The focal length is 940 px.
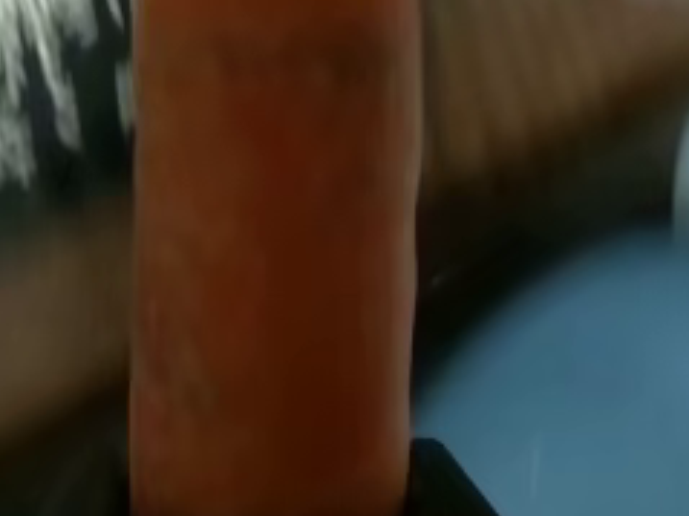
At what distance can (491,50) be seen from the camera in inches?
10.57

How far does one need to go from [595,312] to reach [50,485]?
15.2 centimetres

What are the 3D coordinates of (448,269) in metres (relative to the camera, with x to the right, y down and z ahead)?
(0.029, 0.003, 0.270)

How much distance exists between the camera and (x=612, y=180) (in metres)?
0.295

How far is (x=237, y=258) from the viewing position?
70mm

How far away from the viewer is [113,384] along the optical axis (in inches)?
8.99

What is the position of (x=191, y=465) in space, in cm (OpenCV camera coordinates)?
(-1.2, 1.5, 7.1)

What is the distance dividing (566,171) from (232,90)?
23.3cm

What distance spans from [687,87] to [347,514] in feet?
0.880

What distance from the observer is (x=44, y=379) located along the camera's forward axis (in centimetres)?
22.0

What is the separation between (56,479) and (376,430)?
17.1 centimetres

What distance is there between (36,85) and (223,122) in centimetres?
15.4

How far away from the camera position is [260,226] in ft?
0.228

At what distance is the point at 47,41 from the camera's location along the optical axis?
20.6 cm

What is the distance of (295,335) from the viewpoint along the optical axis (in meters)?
0.071

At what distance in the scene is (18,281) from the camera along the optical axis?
0.699 ft

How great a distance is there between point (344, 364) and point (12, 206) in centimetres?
15.8

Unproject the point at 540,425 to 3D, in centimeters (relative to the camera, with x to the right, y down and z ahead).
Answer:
(5.7, 4.9, 28.8)
